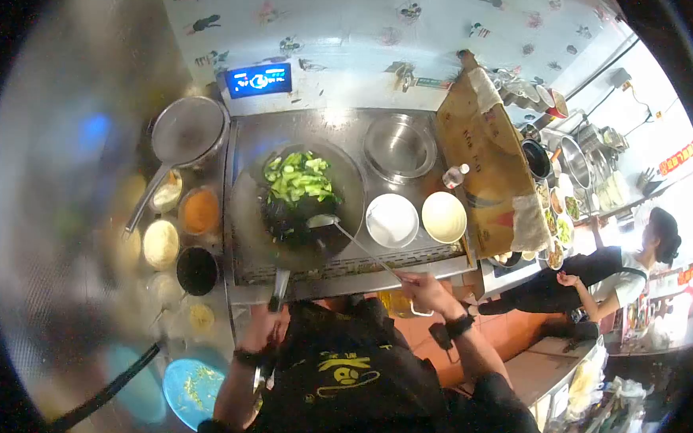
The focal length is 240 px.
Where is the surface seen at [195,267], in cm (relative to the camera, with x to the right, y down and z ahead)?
(-49.6, 16.9, 67.7)

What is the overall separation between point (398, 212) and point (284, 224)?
407 millimetres

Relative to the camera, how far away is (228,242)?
0.777 m

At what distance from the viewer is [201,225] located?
0.725 meters

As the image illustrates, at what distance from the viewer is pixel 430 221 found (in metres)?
0.862

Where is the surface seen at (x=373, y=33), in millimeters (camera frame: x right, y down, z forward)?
(89, -642, 670)

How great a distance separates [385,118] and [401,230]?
0.524 m

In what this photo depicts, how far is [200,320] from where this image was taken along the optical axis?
2.174ft

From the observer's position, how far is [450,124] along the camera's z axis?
0.964 meters

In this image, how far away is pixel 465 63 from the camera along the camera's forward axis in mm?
747

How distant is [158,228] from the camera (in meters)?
0.708

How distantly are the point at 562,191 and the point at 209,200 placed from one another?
179.5 cm

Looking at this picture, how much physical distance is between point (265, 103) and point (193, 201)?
48.1 cm

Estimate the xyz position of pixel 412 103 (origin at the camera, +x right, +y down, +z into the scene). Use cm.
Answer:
(31.5, -54.3, 104.9)

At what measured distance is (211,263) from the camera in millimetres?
702

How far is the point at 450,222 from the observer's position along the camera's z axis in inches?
34.70
